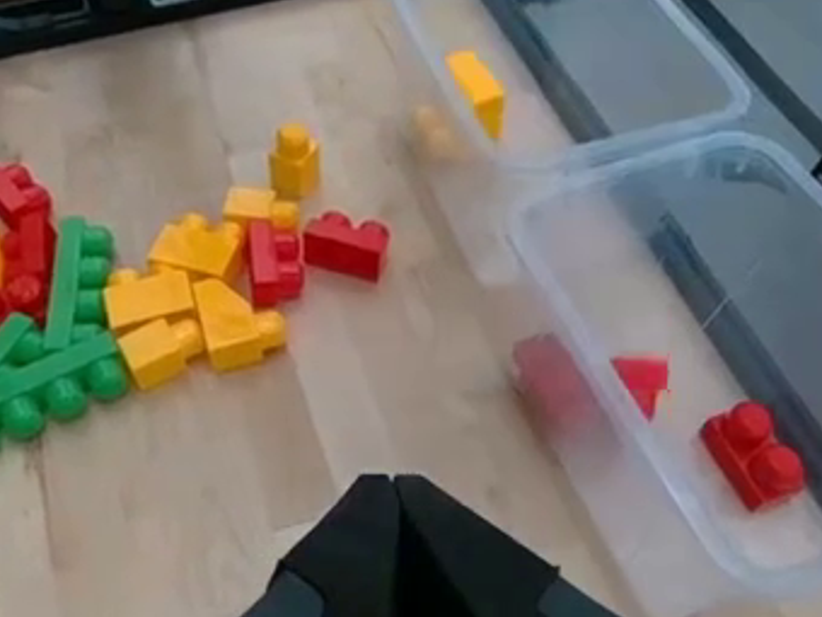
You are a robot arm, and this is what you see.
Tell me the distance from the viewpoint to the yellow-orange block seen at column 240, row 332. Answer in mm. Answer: Around 558 mm.
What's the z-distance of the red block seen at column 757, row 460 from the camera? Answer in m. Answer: Around 0.493 m.
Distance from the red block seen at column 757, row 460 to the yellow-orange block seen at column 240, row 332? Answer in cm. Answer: Around 35.2 cm.
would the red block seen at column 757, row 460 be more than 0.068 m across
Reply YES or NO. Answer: NO.
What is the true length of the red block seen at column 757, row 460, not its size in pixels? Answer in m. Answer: Around 0.061 m.
